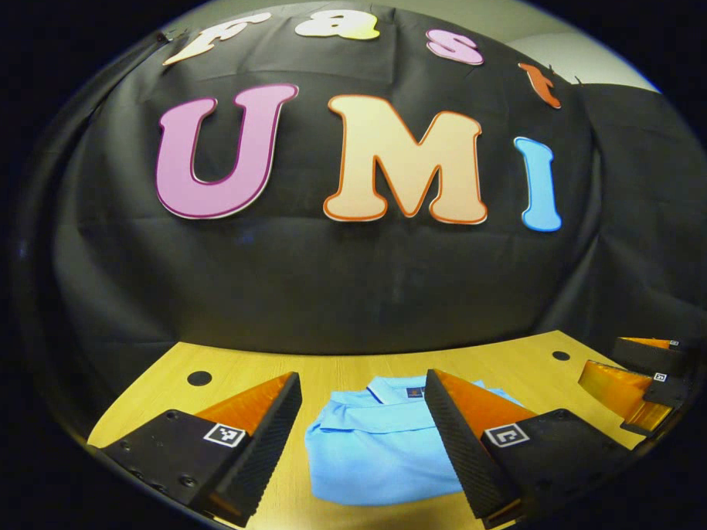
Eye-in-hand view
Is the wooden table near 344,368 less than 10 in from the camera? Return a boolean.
False
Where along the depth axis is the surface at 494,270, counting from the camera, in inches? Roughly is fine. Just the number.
19
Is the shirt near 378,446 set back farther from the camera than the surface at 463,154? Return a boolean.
False
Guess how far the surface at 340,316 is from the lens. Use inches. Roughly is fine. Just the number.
18
